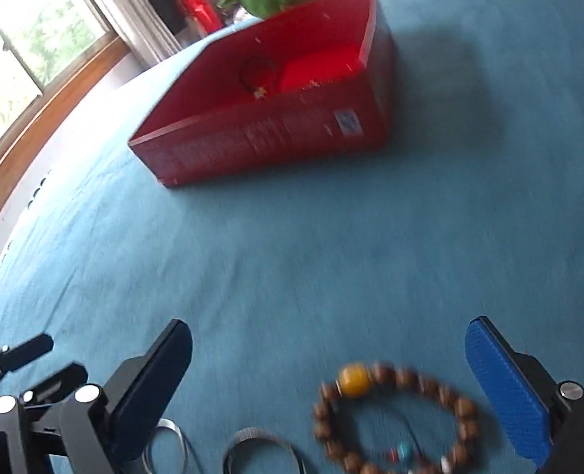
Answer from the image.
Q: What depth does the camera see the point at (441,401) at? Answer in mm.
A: 132 mm
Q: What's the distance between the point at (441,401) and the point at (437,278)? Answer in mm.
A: 68 mm
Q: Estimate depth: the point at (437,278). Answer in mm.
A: 172 mm
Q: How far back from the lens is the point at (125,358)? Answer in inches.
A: 9.6 in
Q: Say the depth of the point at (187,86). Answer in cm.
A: 39.0 cm
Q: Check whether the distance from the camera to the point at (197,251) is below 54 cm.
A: Yes
